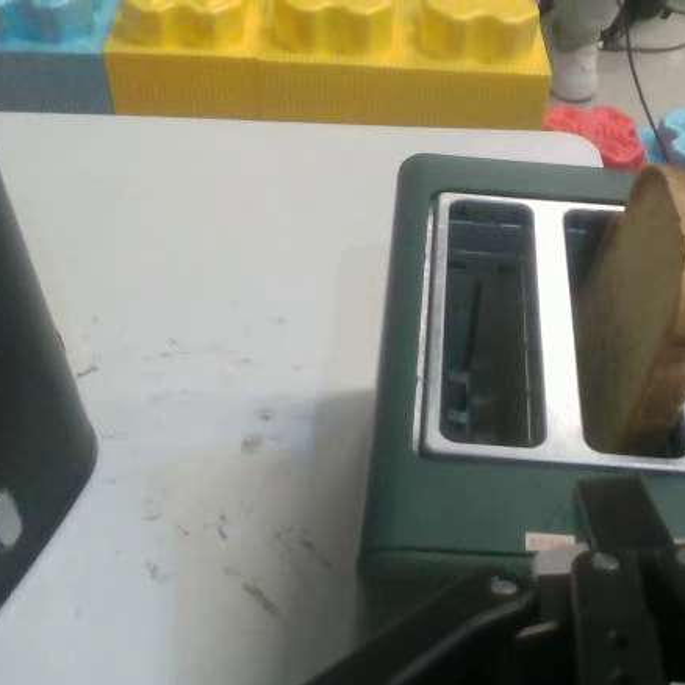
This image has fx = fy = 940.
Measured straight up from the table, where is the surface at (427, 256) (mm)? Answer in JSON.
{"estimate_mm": 157}
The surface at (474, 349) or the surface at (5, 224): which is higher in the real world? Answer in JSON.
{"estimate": "surface at (5, 224)"}
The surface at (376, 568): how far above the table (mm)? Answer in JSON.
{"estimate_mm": 154}
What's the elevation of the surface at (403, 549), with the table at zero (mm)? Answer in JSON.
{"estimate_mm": 158}
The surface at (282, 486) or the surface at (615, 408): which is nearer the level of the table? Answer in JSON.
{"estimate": "surface at (282, 486)"}
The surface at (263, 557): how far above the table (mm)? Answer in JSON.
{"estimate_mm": 0}
